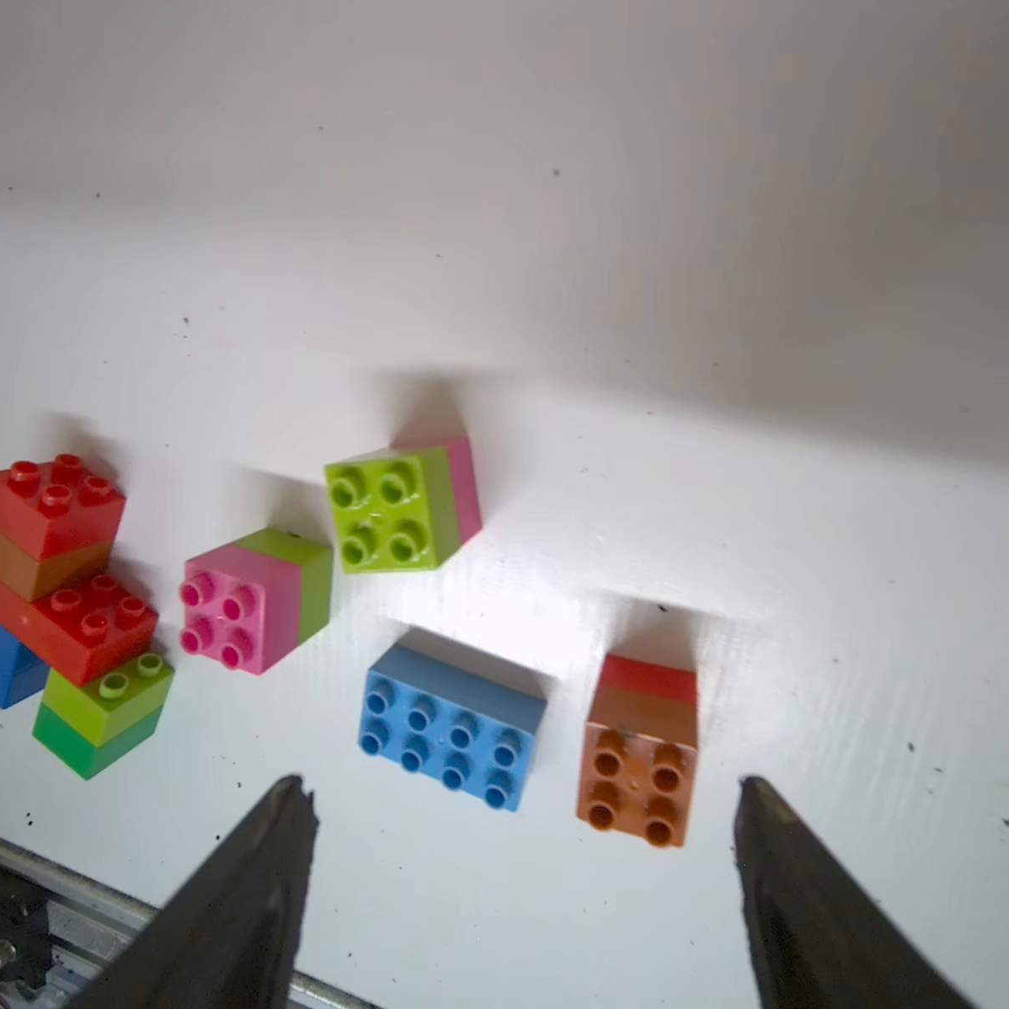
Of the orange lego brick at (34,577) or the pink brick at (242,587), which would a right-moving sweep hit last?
the pink brick
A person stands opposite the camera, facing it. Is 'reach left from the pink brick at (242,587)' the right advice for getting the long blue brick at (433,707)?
yes
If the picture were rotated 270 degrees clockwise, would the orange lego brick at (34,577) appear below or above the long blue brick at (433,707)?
below
